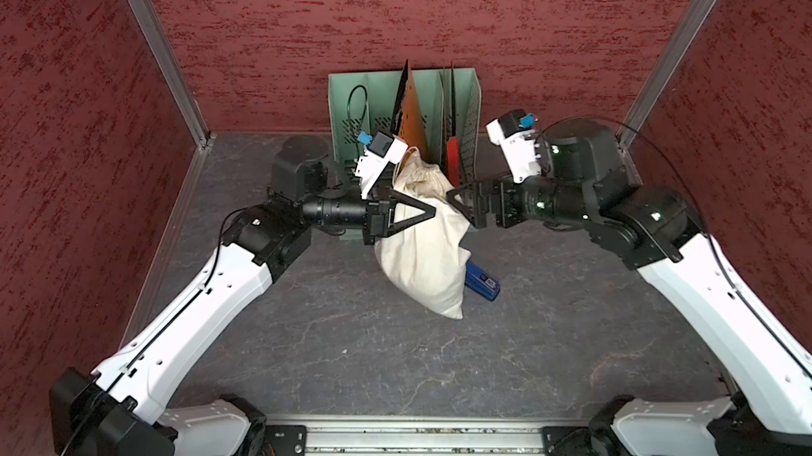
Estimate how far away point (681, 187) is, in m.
1.040
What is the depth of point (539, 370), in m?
0.846
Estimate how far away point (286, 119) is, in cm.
122.7
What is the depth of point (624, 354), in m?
0.868
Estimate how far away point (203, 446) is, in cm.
56.0
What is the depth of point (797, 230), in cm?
74.4
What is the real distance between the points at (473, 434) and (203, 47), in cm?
100.5
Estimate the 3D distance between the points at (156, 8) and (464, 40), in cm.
69.3
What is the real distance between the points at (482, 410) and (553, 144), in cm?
55.7
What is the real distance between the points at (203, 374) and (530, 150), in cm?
72.4
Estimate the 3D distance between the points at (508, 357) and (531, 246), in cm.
26.5
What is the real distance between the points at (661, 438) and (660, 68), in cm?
83.2
